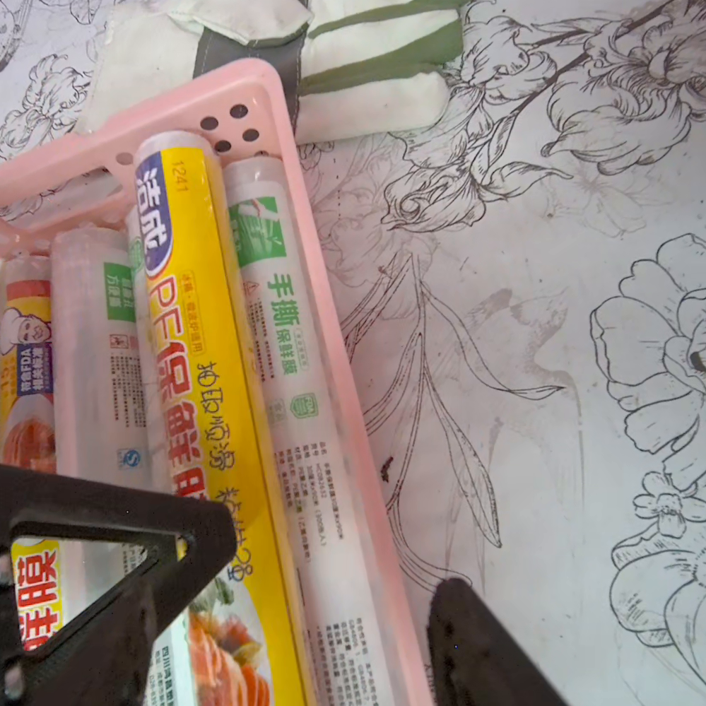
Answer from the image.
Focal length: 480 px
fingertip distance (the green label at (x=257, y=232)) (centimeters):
16
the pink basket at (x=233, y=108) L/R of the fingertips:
left
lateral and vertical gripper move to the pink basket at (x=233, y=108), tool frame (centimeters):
left 3, then up 8
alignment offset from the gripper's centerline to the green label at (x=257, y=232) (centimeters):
left 2, then up 3
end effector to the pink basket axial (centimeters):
17
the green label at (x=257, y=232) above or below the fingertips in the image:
above
